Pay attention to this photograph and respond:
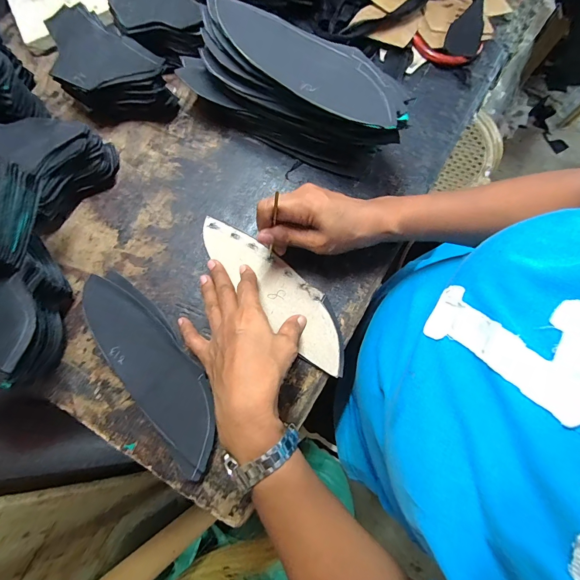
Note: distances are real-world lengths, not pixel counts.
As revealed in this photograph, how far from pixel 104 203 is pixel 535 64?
1.48 meters

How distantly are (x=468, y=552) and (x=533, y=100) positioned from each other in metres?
1.68

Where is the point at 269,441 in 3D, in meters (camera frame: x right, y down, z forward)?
(-0.015, 0.111, 0.245)

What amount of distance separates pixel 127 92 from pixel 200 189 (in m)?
0.13

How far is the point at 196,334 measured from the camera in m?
0.33

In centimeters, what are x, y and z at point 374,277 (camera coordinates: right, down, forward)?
(9.4, -1.4, 37.0)

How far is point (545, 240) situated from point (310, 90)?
243 millimetres

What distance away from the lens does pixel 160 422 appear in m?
0.33

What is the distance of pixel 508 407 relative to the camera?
0.19m

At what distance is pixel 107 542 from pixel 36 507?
24.6 cm

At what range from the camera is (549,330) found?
19.4 centimetres

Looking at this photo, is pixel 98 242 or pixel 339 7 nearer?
pixel 98 242

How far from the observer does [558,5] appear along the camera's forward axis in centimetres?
90.7

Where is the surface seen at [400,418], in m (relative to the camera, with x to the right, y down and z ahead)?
(0.076, 0.088, 0.229)

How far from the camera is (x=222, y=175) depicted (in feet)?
1.31

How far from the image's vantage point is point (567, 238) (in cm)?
21.7

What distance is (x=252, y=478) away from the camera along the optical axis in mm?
242

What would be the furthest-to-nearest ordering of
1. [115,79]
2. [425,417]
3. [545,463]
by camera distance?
[115,79] → [425,417] → [545,463]

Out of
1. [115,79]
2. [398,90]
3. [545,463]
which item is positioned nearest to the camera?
[545,463]

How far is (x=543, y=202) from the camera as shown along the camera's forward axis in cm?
30.2

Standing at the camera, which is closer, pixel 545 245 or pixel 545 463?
pixel 545 463

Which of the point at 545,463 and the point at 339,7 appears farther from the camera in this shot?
the point at 339,7

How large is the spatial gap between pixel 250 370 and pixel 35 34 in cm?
52.2
